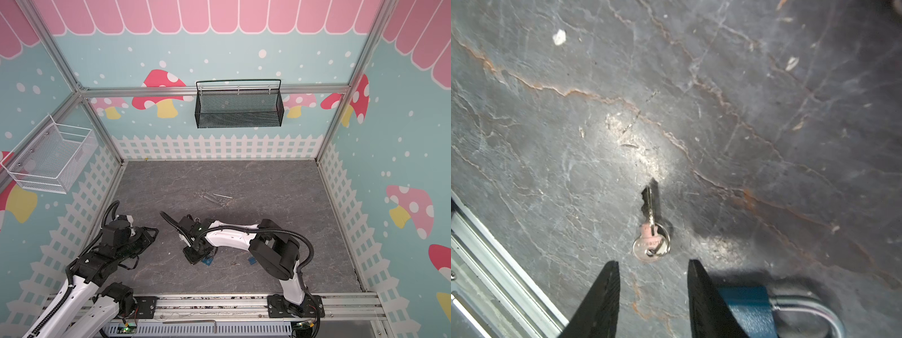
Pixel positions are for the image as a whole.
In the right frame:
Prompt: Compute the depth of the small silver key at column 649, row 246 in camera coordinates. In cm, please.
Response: 11.9 cm.

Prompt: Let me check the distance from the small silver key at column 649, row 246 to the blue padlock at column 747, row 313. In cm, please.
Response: 5.5 cm.

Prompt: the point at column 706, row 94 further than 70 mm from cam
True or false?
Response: True.

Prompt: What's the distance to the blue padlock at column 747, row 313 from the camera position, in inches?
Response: 4.2 in.

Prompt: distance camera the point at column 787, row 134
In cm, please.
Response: 9.1 cm.

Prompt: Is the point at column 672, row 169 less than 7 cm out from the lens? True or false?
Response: False.

